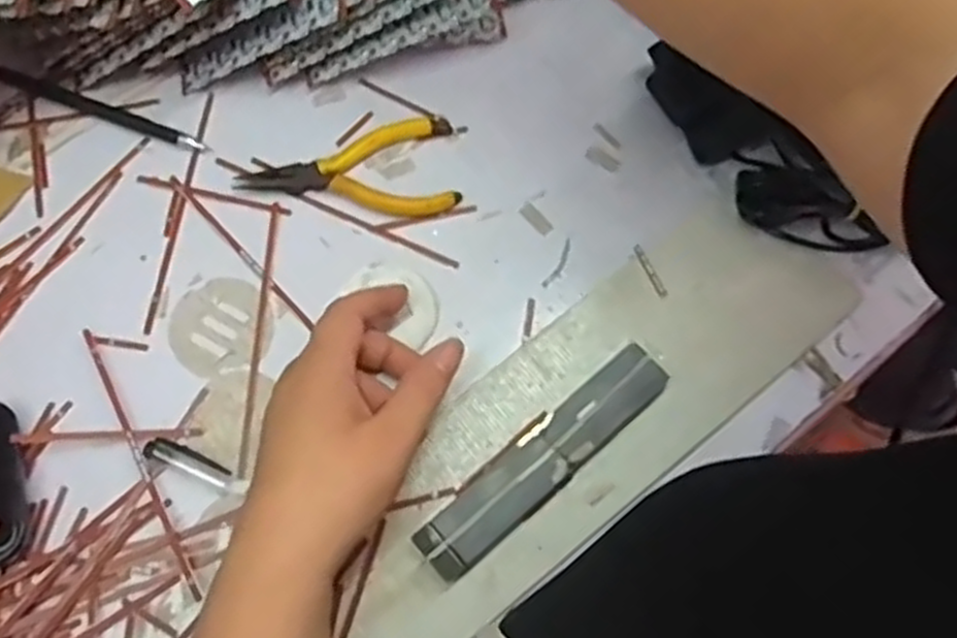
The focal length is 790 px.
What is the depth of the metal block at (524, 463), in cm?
37.0
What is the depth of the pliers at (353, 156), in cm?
43.3
